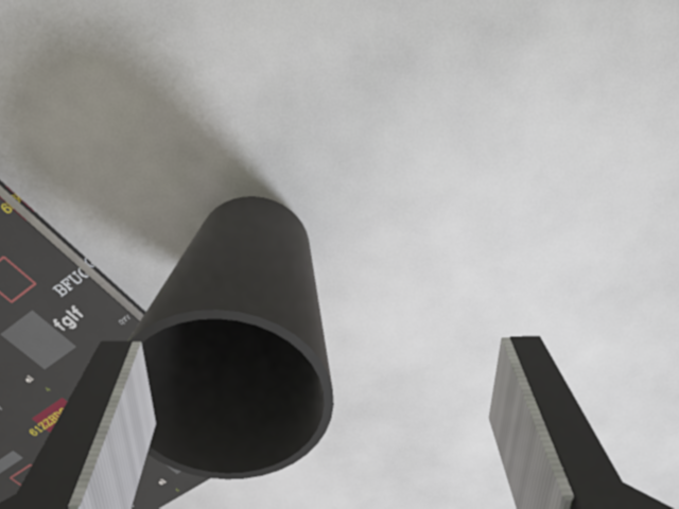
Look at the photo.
[INFO] the cup at (237, 368) camera depth: 26.0 centimetres
[INFO] distance from camera to the surface at (522, 115): 26.3 centimetres
[INFO] more distant of the surface at (283, 12) / the surface at (558, 259): The surface at (558, 259)
[INFO] the surface at (463, 161) depth (from camera): 27.2 centimetres
[INFO] depth at the surface at (80, 25): 24.5 centimetres
